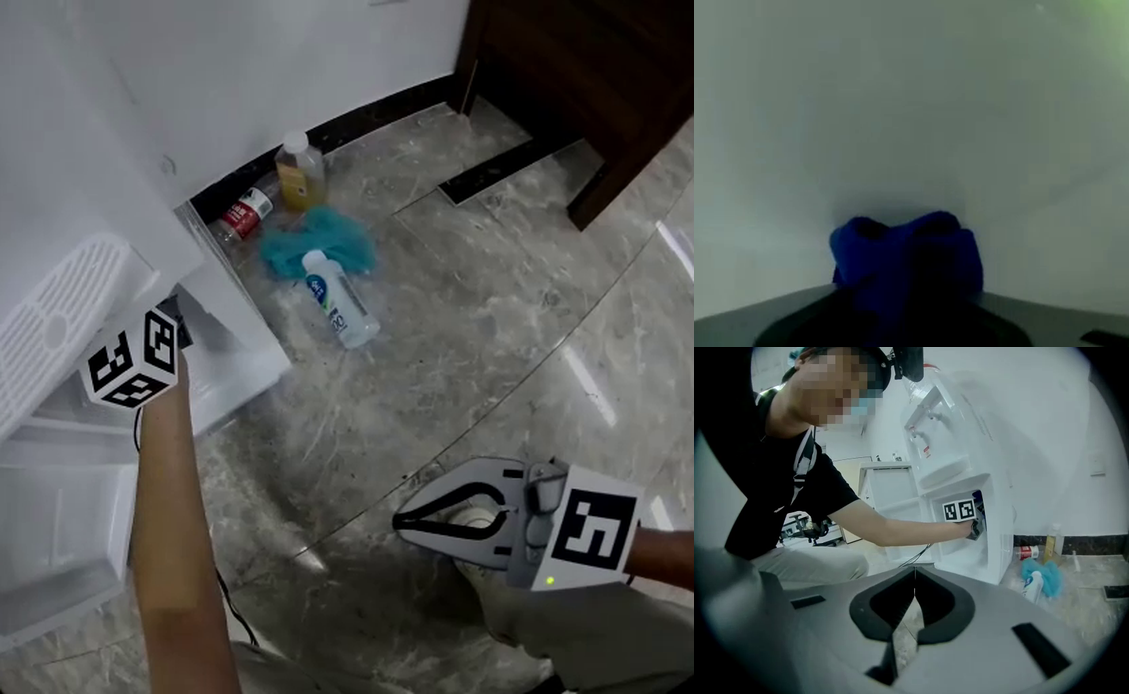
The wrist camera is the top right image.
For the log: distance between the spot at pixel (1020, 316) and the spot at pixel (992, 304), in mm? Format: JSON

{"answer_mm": 13}

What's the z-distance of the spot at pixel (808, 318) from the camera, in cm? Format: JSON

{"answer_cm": 5.1}

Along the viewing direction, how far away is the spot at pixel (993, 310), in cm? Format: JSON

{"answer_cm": 5.9}

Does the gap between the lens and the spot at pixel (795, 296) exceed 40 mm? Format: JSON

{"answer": true}

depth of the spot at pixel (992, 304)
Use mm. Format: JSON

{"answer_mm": 65}

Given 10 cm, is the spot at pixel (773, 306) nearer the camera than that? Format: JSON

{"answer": true}

